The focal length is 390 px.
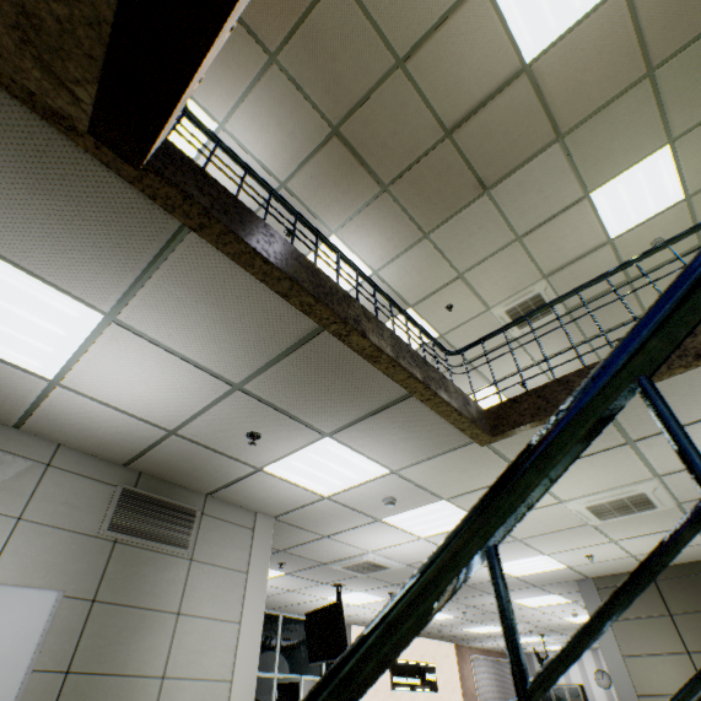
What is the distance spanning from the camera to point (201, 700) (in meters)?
3.57

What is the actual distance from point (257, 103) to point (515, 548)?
717 centimetres

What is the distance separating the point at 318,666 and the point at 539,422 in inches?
414

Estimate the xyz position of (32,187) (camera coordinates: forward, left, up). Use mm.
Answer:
(1875, 1547, 793)

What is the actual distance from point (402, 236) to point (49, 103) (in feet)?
16.3

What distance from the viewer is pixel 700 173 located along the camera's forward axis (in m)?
5.46

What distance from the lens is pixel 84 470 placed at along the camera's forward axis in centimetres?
373

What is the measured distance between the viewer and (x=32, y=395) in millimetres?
3100

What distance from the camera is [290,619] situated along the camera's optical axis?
10.1 m

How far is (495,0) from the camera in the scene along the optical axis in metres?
4.12

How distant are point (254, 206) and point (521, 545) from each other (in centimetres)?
643

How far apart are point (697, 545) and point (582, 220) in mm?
5202

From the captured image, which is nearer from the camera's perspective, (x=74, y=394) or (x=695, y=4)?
(x=74, y=394)

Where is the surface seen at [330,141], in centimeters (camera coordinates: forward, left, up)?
(504, 26, 265)

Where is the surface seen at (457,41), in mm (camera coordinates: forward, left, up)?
(4340, -1144, 3338)

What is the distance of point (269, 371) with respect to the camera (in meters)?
2.92

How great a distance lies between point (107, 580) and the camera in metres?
3.46

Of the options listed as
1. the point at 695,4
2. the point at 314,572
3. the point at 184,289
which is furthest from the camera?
the point at 314,572

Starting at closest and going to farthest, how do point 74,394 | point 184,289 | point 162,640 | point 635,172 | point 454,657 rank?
point 184,289 → point 74,394 → point 162,640 → point 635,172 → point 454,657

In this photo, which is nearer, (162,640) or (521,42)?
(162,640)

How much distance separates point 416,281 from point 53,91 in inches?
223

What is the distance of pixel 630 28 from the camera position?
4.31 m

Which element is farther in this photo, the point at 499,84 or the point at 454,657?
the point at 454,657
